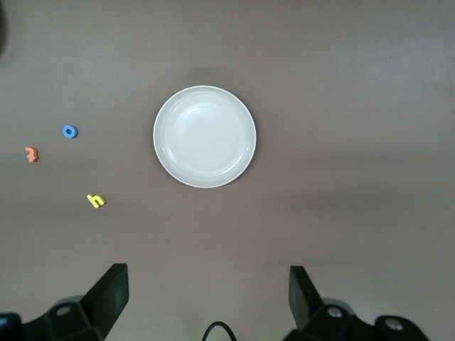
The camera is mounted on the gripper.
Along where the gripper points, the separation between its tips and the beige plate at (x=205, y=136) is 16 inches.
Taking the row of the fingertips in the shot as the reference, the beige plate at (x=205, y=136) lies above it.
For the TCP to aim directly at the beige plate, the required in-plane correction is 1 inch left and 3 inches up.
